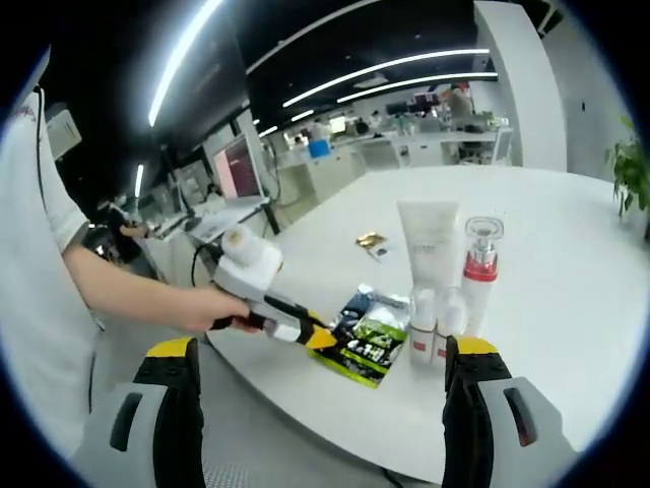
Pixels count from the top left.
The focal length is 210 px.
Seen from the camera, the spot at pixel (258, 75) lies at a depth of 2992 mm.
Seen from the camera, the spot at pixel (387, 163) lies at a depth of 1904 mm.
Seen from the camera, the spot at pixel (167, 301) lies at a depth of 191 mm.
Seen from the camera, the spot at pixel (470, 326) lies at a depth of 190 mm.
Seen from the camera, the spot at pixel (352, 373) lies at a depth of 244 mm.
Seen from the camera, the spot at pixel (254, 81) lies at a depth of 3174 mm.
